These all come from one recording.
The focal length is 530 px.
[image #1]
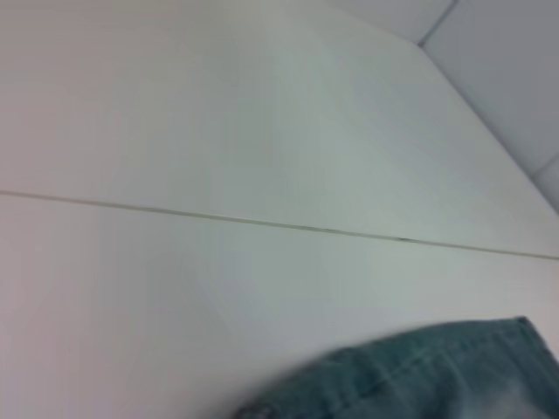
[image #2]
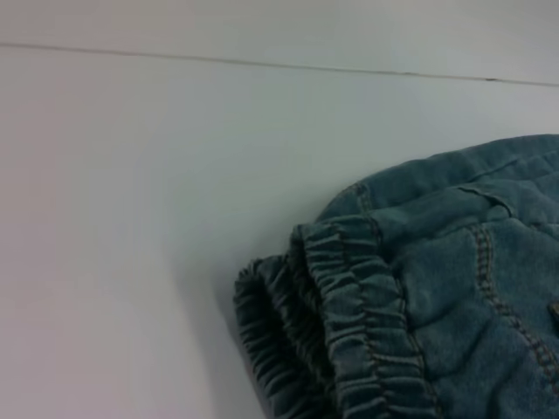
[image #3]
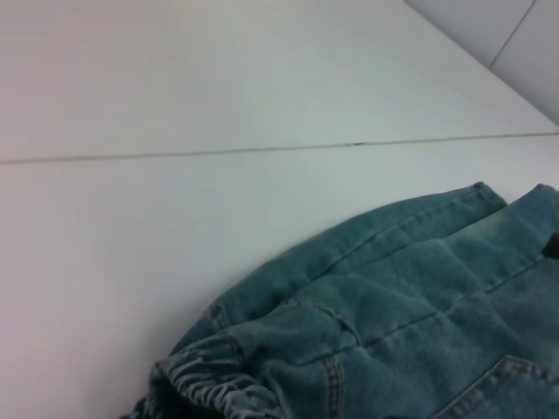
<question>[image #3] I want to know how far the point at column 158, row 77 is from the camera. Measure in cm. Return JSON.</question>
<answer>{"result_cm": 52.3}</answer>
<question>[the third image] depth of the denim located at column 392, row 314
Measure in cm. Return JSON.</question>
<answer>{"result_cm": 36.6}</answer>
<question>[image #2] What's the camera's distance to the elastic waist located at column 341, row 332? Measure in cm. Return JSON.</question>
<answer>{"result_cm": 22.7}</answer>
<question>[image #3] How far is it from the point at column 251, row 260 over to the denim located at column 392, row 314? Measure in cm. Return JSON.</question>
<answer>{"result_cm": 10.5}</answer>
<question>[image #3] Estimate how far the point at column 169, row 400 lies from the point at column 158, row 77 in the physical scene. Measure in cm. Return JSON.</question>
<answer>{"result_cm": 35.0}</answer>
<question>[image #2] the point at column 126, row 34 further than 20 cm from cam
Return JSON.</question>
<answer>{"result": true}</answer>
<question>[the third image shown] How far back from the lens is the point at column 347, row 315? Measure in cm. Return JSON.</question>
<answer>{"result_cm": 35.0}</answer>
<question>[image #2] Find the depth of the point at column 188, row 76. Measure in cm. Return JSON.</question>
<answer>{"result_cm": 37.7}</answer>
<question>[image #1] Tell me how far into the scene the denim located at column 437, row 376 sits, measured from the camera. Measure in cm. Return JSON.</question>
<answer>{"result_cm": 43.3}</answer>
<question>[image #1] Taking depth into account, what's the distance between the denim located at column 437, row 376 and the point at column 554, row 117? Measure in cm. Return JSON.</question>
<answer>{"result_cm": 72.7}</answer>
